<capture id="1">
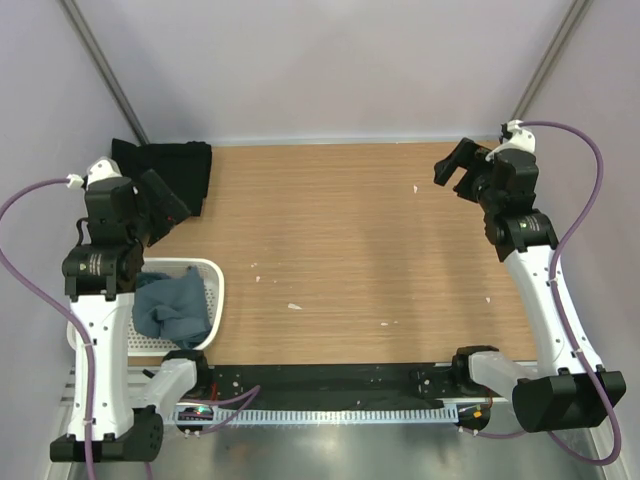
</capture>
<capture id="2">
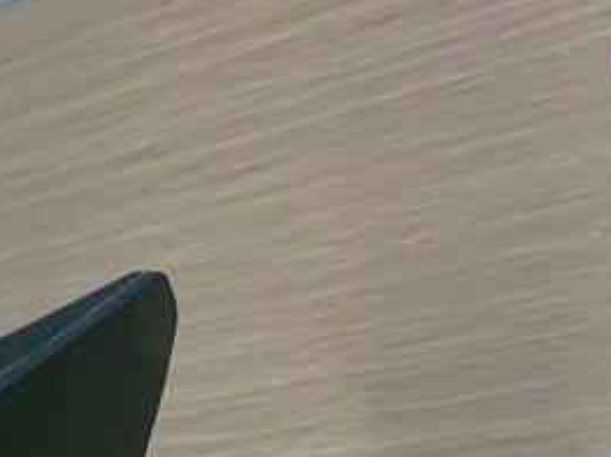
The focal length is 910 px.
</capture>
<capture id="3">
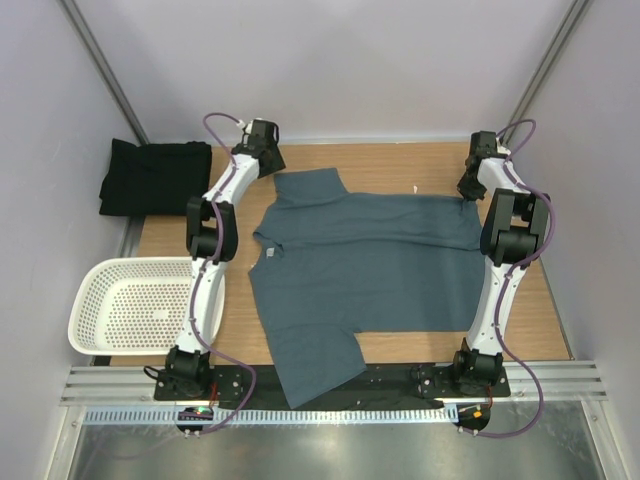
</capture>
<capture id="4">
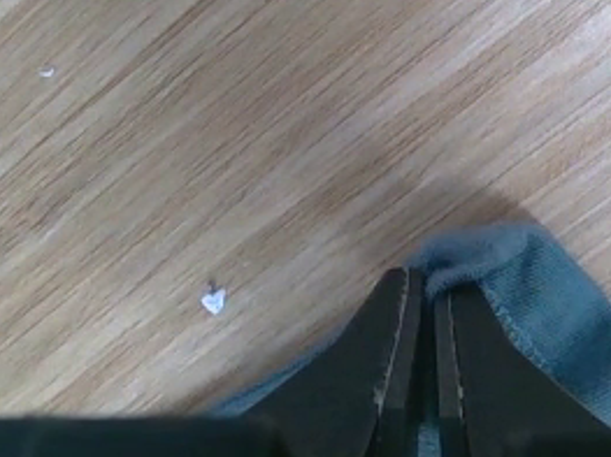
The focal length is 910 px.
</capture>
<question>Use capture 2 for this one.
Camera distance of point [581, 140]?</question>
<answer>0.455 m</answer>
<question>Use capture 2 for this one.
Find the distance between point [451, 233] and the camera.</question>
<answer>0.480 m</answer>
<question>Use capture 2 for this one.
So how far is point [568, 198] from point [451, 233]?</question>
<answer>0.065 m</answer>
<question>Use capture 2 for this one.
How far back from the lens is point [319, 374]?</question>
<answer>0.499 m</answer>
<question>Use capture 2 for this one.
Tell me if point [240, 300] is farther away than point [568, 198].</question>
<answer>Yes</answer>
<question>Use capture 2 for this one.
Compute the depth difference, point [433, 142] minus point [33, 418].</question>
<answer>0.394 m</answer>
